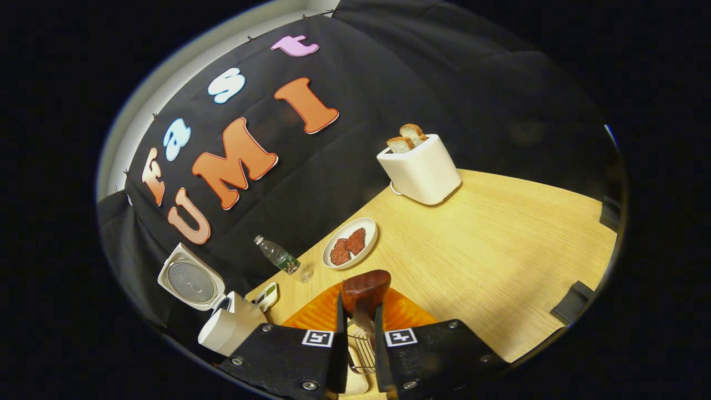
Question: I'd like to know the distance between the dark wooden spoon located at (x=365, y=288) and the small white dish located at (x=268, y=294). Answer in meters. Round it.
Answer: 0.63 m

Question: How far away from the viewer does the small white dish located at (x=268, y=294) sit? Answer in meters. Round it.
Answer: 0.52 m

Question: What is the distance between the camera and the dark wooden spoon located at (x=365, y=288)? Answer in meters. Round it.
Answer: 0.09 m

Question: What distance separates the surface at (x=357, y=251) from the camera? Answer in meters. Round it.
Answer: 0.41 m

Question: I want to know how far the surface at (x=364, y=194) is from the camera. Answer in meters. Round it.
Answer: 0.69 m

